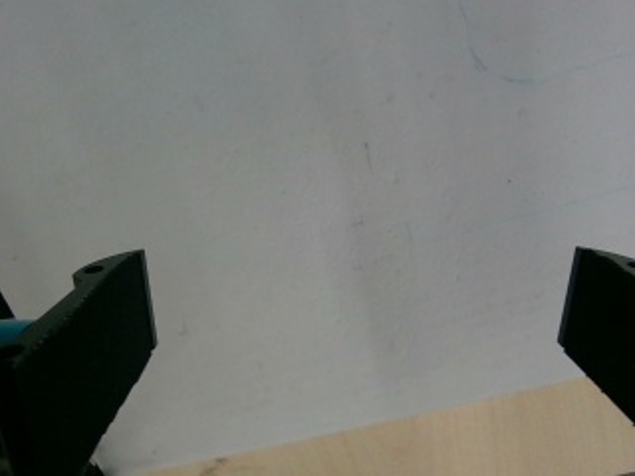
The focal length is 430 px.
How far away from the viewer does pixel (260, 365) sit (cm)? Estimated at 28.2 centimeters.
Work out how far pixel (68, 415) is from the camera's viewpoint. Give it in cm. Looks like 6.7 centimeters.
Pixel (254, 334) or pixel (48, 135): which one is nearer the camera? Pixel (48, 135) is the nearer one.
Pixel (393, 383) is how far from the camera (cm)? I'd estimate 28.8 centimeters.
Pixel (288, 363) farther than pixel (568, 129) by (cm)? 4.5 centimeters behind.
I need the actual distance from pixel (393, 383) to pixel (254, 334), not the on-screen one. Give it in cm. They're about 9.8 centimeters apart.
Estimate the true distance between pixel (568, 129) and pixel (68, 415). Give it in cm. I get 26.1 centimeters.
